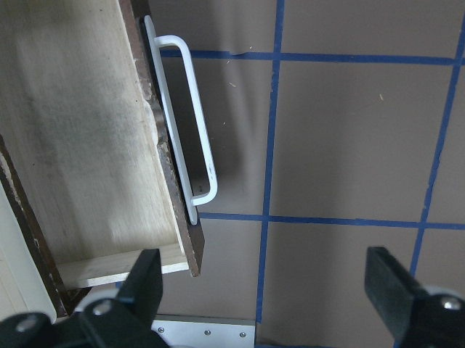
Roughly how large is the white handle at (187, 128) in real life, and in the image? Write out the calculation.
Actual span ≈ 16.4 cm
Edges: (167, 35), (203, 203)
Apparent span = √((203 − 167)² + (203 − 35)²) = 172 px
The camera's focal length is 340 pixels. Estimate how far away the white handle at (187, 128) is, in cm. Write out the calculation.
Depth = focal length × actual span ÷ apparent span = 340 × 16.4 ÷ 172 = 32.4 cm
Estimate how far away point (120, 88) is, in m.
0.355
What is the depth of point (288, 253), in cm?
53.9
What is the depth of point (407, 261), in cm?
53.5
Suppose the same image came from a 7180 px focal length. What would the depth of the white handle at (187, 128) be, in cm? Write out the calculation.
Depth = focal length × actual span ÷ apparent span = 7180 × 16.4 ÷ 172 = 684.6 cm
